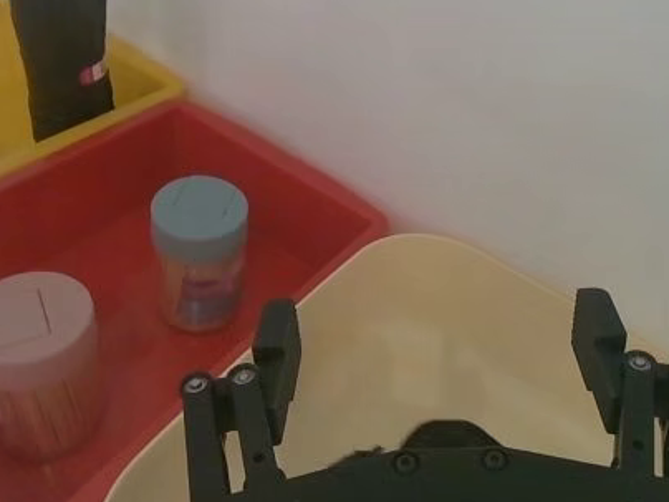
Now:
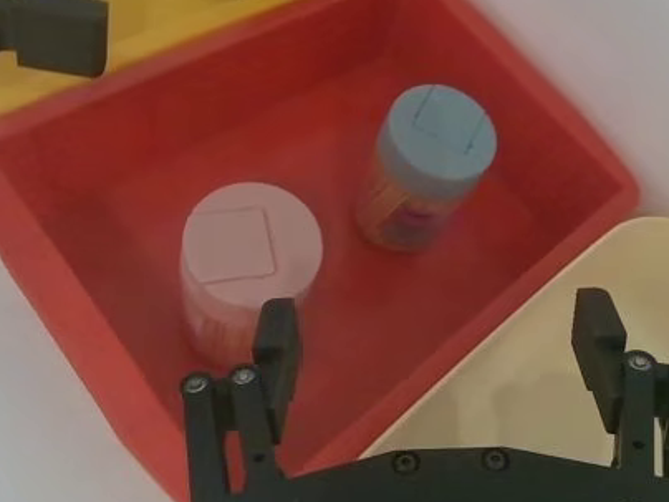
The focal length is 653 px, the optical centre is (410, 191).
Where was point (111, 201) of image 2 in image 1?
out of view
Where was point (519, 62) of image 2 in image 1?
[274, 152]
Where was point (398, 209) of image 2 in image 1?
[183, 284]
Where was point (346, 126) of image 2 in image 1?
[149, 244]
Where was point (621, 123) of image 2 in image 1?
[368, 178]
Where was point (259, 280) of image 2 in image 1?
[36, 341]
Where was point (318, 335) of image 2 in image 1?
[137, 416]
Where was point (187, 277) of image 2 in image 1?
out of view
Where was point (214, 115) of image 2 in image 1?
[17, 254]
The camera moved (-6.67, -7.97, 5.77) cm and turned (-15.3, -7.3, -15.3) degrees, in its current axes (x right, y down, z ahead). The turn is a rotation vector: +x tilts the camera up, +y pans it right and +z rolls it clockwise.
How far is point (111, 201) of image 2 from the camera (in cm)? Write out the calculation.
Match in image 1: out of view, so can't triangulate
Depth ≈ 30.5 cm
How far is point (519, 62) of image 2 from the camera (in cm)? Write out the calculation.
Match in image 1: (274, 152)
Lens distortion: small
With the camera's turn undone = (274, 152) rotated by (15.3, 7.3, 15.3) degrees = (393, -52)
Parallax in x = 393 - 519 = -126 px
Pixels from centre = 393 - 410 = -17 px
Depth = (focal length * move right - pixels from centre * move ahead) / parallax = (653 * (-6.67) - (-17) * 5.77) / (-126) = (-4355.51 - (-98.09)) / (-126) = -4257.42 / (-126) = 33.8 cm
